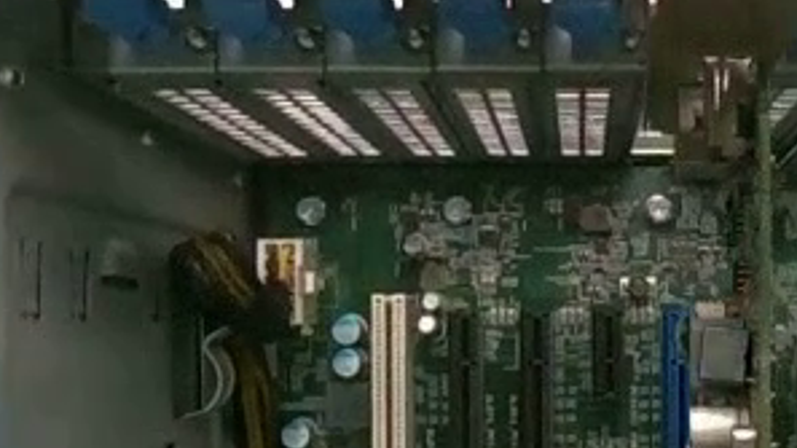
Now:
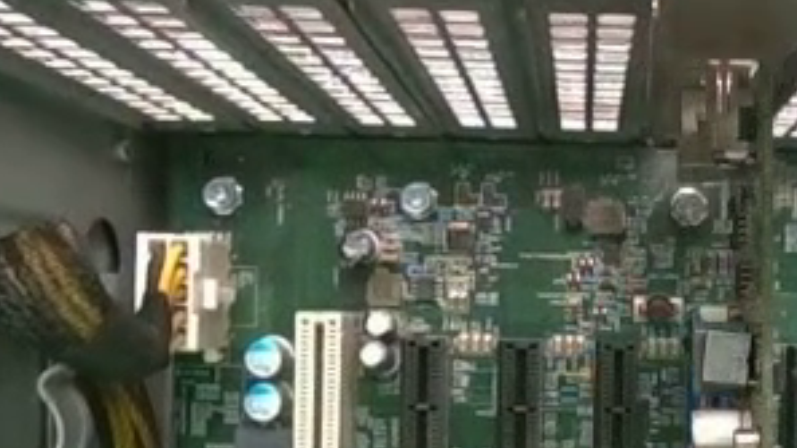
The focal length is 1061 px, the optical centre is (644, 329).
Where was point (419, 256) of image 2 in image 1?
[458, 251]
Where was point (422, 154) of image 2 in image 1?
[458, 176]
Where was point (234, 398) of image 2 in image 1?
[323, 362]
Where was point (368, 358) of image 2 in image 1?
[424, 328]
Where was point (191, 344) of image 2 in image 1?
[298, 319]
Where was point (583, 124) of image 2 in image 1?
[578, 151]
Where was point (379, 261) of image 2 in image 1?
[429, 256]
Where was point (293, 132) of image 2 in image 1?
[361, 163]
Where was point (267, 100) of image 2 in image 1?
[351, 142]
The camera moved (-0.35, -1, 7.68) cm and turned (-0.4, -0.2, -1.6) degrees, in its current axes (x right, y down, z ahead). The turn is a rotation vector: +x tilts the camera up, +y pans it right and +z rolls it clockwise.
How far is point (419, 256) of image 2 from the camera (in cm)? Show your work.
Match in image 1: (458, 251)
Lens distortion: small
With the camera's turn undone = (458, 251) rotated by (0.4, 0.2, 1.6) degrees = (464, 238)
Parallax in x = 464 - 419 = 45 px
Pixels from centre = 464 - 644 = -180 px
Depth = (focal length * move right - pixels from centre * move ahead) / parallax = (1061 * (-0.35) - (-180) * 7.68) / 45 = (-371.35 - (-1382.4)) / 45 = 1011.05 / 45 = 22.5 cm
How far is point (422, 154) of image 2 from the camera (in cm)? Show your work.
Match in image 1: (458, 176)
Lens distortion: small
With the camera's turn undone = (458, 176) rotated by (0.4, 0.2, 1.6) degrees = (466, 163)
Parallax in x = 466 - 422 = 44 px
Pixels from centre = 466 - 644 = -178 px
Depth = (focal length * move right - pixels from centre * move ahead) / parallax = (1061 * (-0.35) - (-178) * 7.68) / 44 = (-371.35 - (-1367.04)) / 44 = 995.69 / 44 = 22.6 cm
